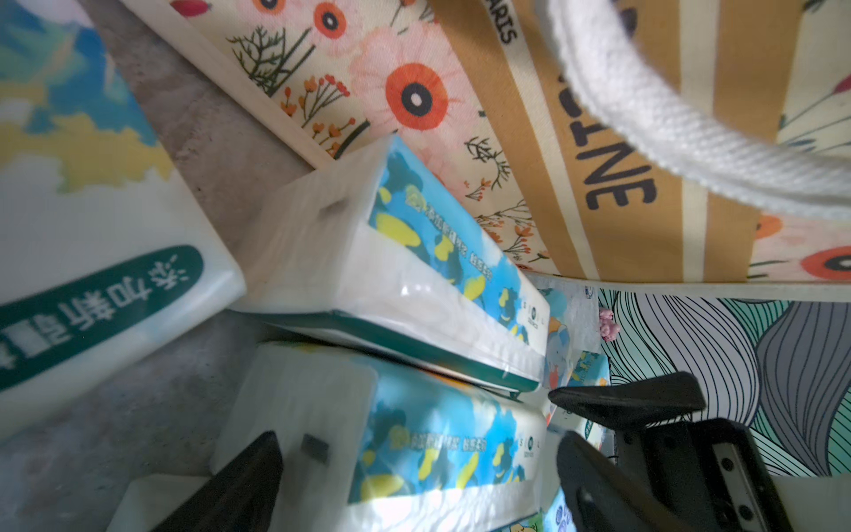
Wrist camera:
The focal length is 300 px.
Aligning the claw with the white-blue floral pack at x=322, y=405 in the tool frame takes 1.2in left and 0.4in up.
To line the gripper up with the canvas bag at x=599, y=184, it needs to move 3.5in right.
The approach-axis offset between the TCP and the canvas bag at x=599, y=184 is 3.5in.
